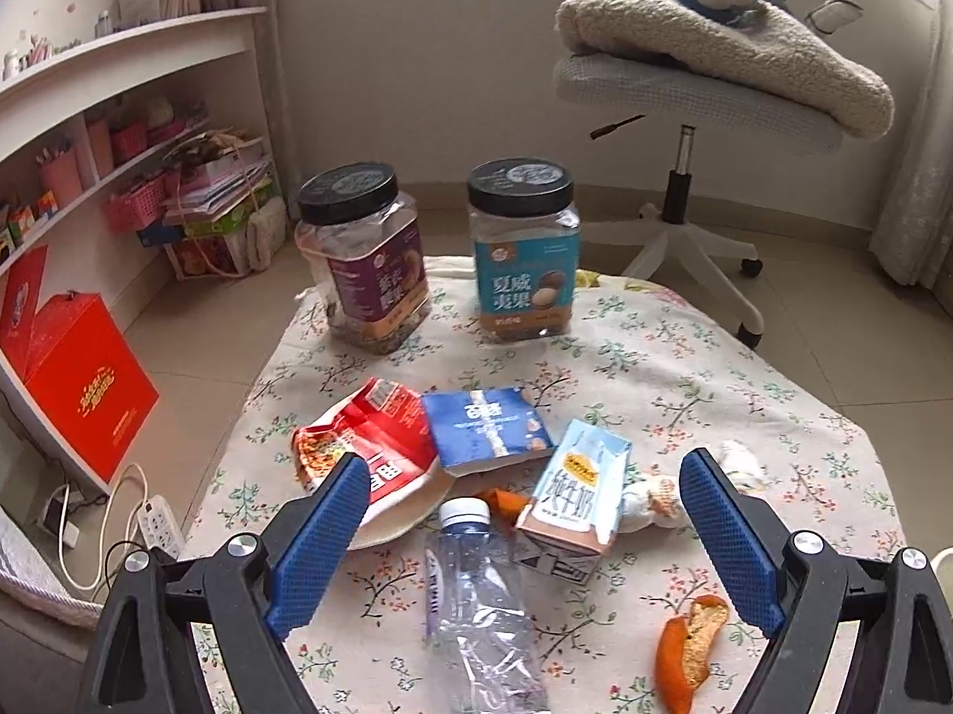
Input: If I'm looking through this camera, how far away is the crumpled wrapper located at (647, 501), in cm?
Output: 26.0 centimeters.
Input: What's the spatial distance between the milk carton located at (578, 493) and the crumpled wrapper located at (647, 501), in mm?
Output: 49 millimeters.
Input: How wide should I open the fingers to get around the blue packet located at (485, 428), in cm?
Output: 5.9 centimeters.
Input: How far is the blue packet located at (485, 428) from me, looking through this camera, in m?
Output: 0.292 meters.
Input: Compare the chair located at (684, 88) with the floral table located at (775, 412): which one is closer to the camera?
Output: The floral table.
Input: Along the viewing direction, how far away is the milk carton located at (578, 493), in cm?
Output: 25.6 centimeters.
